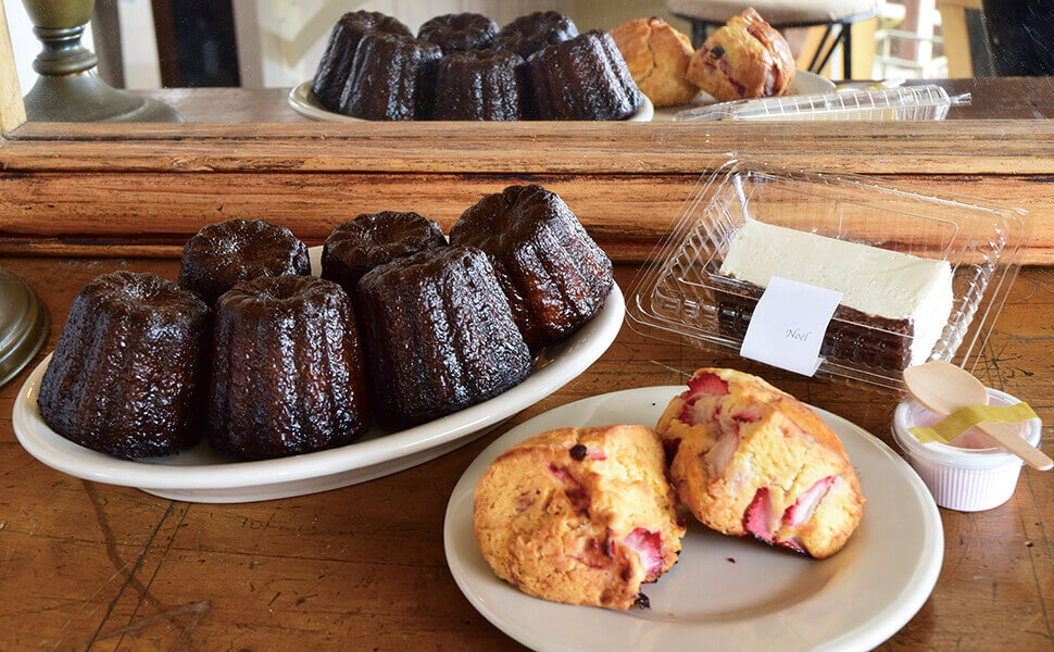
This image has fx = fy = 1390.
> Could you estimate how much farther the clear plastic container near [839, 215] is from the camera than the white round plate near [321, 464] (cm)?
13.7 centimeters
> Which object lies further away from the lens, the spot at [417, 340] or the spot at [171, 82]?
the spot at [171, 82]
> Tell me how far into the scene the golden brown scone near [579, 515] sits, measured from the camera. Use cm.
43.7 centimeters
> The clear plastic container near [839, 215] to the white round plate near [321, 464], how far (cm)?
26.5 centimeters
